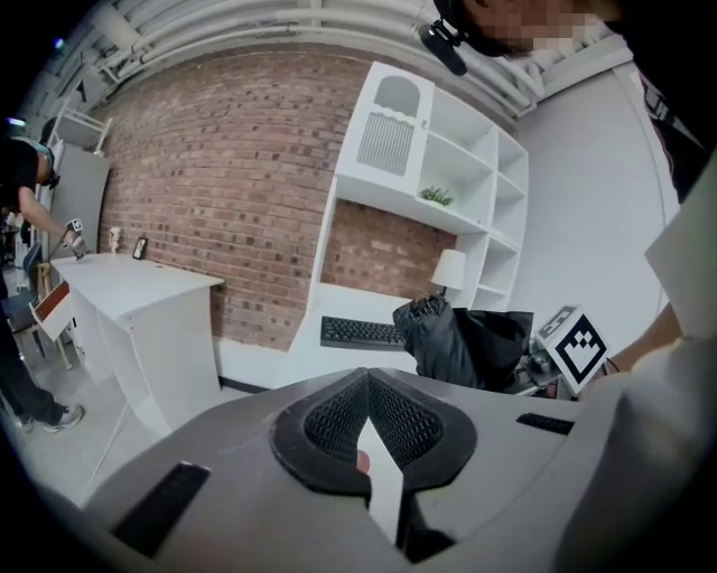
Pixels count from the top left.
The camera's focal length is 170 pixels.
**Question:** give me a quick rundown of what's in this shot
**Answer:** A gripper's jaws are in the foreground, with a white desk and shelving unit against a brick wall, a black bag near a second tagged gripper, and people working on either side.

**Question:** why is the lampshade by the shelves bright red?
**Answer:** It isn't red, the lampshade is white.

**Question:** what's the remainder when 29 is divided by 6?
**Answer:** The remainder is 5, since 6 times 4 is 24.

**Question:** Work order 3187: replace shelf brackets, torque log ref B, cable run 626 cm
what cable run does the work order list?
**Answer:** 626 cm

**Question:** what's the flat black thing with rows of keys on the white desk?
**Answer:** a keyboard

**Question:** Is the brick wall at pixel (224, 189) in excess of 320 mm from the lens? Return a boolean.
**Answer:** true

